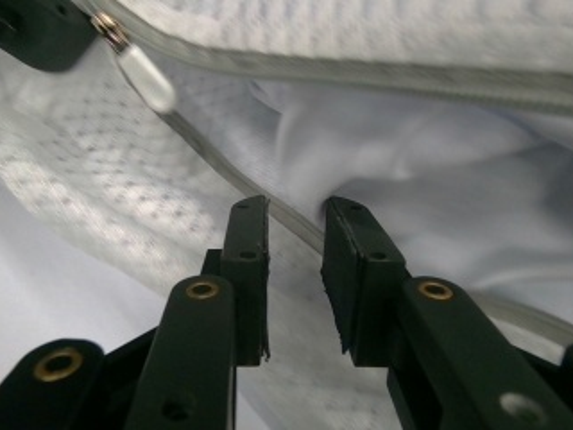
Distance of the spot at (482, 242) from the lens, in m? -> 0.105 m
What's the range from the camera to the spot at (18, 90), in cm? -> 13.2 cm
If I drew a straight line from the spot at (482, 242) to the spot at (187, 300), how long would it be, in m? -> 0.080 m
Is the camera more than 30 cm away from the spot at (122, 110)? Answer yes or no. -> no
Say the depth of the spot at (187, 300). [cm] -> 6.4 cm
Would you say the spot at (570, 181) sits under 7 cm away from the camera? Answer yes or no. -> no
